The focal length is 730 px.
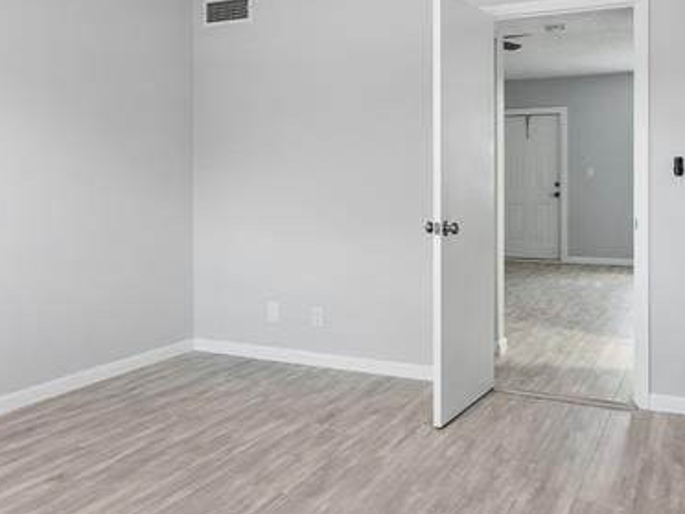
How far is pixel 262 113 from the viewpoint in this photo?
474cm

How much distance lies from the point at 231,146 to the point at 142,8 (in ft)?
3.44

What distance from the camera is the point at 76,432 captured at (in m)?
3.46

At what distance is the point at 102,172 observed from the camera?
4.23m

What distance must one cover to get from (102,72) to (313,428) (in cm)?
236

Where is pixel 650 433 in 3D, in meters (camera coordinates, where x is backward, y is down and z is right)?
(-3.47, 0.80, 1.42)

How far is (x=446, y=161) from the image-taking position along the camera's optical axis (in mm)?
3464

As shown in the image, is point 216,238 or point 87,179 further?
point 216,238

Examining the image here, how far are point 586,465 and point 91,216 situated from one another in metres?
2.90

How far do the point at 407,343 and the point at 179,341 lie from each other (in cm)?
157

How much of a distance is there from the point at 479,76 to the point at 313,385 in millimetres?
1974

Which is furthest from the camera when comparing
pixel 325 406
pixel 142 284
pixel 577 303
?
pixel 577 303

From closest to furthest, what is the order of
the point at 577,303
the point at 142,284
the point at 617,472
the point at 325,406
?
the point at 617,472
the point at 325,406
the point at 142,284
the point at 577,303

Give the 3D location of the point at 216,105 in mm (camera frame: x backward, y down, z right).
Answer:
(-4872, -1038, -865)

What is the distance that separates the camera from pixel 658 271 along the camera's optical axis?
12.3 ft

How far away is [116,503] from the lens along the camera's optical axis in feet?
8.94

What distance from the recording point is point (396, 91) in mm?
4337

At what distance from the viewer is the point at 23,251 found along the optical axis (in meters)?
3.77

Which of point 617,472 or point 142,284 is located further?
point 142,284

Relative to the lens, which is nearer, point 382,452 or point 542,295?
point 382,452

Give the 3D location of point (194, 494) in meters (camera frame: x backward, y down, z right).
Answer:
(-2.81, 0.88, -0.56)

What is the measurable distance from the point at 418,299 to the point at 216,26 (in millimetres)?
2286

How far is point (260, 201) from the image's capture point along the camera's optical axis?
15.8 ft
